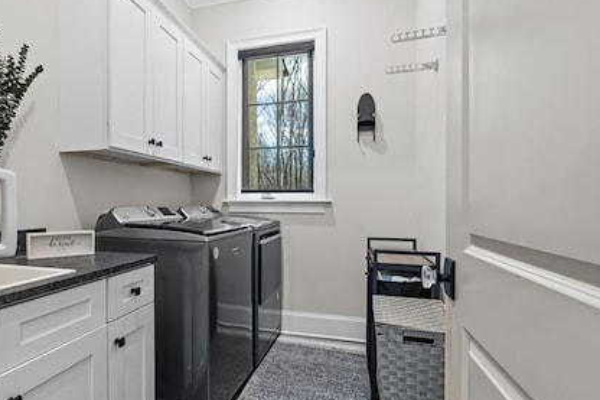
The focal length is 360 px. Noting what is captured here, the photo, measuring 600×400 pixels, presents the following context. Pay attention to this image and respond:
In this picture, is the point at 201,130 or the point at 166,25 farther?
the point at 201,130

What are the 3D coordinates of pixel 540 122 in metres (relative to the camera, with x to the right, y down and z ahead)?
(0.31, -0.10, 0.53)

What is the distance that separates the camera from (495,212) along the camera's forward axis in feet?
2.21

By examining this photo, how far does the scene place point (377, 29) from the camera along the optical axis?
291 centimetres

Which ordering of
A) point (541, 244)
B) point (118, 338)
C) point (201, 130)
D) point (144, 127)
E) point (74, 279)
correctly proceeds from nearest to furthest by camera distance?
point (541, 244) → point (74, 279) → point (118, 338) → point (144, 127) → point (201, 130)

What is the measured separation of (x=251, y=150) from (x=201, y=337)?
6.24 feet

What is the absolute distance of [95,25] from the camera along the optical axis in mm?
1646

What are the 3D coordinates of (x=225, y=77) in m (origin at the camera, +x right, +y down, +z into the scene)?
(-0.68, -1.07, 3.08)

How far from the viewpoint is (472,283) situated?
0.78 meters

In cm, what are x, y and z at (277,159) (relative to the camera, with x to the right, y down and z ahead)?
(-23, -35, 312)

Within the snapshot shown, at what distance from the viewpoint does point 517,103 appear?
0.60 metres

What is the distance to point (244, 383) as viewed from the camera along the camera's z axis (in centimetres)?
210

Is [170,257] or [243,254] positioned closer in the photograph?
[170,257]

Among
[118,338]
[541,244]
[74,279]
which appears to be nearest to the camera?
[541,244]

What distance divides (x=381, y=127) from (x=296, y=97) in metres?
0.76

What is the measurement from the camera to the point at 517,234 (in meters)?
0.59

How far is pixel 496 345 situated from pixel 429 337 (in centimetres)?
94

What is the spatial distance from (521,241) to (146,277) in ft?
4.24

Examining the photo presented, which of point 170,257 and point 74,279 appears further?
point 170,257

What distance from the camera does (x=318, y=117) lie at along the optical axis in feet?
9.80

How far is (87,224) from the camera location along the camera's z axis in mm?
1828

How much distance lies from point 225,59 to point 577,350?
316cm

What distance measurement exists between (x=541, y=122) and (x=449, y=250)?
493 mm
